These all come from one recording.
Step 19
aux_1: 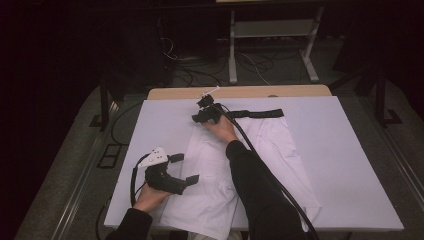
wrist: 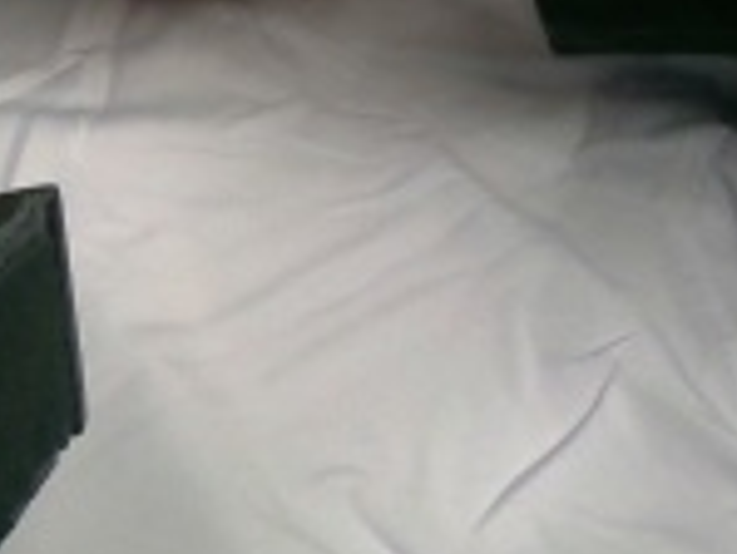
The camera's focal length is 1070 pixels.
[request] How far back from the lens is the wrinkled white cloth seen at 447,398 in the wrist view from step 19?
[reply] 19.0 cm
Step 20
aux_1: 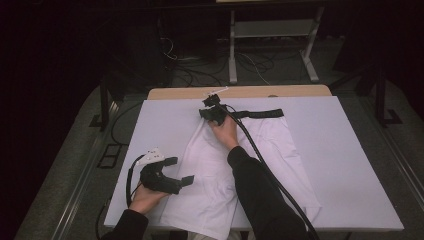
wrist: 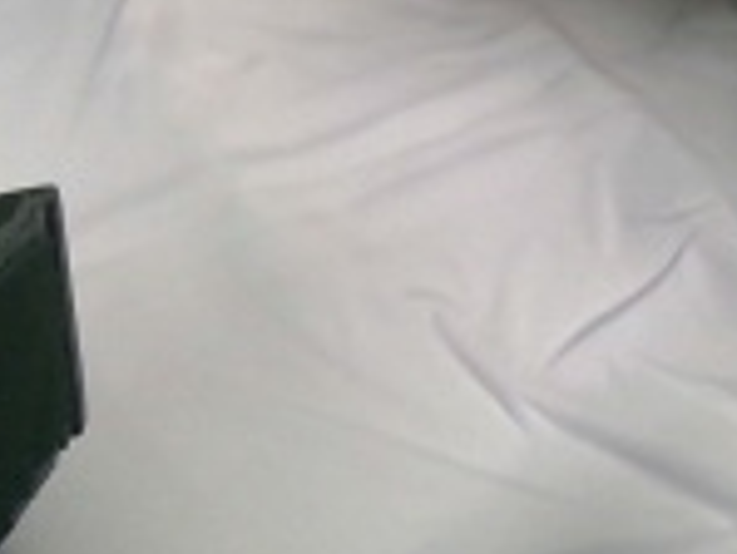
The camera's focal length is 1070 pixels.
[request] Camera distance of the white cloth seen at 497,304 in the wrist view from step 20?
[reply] 18.3 cm
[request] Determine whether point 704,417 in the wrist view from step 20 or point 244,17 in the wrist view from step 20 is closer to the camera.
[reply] point 704,417 in the wrist view from step 20
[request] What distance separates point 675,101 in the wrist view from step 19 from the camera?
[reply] 25.1 cm
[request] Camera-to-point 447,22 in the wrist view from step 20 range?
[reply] 22.4 cm
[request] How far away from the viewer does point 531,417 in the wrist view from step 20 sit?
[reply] 17.1 cm
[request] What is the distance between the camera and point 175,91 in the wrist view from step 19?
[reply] 23.7 cm
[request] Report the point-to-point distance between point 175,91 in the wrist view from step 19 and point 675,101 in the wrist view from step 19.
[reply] 11.7 cm
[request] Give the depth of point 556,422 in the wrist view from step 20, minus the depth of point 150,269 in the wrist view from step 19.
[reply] -3.1 cm
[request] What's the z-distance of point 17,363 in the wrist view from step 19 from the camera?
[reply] 8.6 cm
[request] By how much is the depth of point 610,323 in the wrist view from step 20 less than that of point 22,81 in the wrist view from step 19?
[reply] 4.9 cm
